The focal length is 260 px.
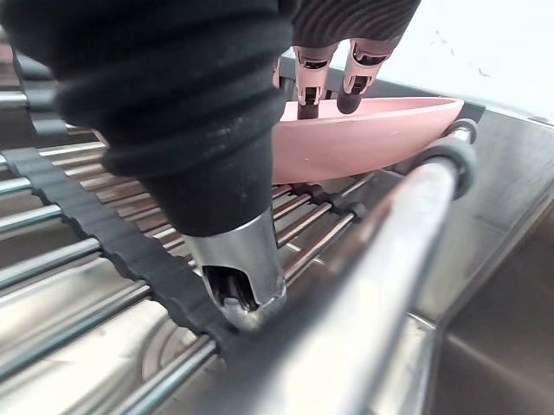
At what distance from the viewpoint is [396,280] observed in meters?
0.076

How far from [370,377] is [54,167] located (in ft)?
0.553

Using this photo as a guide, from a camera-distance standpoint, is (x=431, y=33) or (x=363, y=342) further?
(x=431, y=33)

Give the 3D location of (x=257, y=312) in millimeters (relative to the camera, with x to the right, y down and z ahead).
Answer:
(-3, 26, 71)

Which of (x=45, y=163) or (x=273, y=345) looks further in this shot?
(x=45, y=163)

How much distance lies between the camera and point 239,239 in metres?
0.060

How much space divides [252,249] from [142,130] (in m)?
0.034

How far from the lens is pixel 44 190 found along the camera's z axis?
12.3cm

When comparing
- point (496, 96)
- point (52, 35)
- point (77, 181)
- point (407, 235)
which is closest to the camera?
point (52, 35)

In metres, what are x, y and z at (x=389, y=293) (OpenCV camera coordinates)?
(0.033, 0.021, 0.072)

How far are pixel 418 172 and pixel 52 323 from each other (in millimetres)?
177

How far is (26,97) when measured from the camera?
0.503 ft

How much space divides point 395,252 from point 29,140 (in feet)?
0.717

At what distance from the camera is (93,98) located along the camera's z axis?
0.134 ft

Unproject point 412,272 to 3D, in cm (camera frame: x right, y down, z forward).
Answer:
(4.4, 1.7, 8.0)

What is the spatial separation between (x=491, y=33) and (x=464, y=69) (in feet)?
0.141

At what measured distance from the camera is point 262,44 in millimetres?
47

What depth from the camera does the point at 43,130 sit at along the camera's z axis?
16.7 centimetres

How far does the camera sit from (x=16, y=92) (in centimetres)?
15.5

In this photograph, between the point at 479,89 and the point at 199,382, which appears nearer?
the point at 199,382

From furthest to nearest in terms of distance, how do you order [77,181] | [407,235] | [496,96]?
[496,96], [77,181], [407,235]

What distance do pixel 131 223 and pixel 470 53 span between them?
16.04 inches

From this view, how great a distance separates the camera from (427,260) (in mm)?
89
